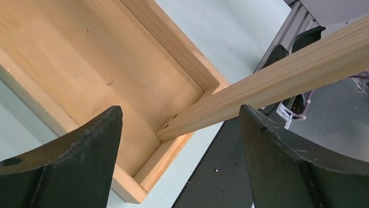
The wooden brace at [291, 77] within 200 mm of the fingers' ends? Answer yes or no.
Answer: yes
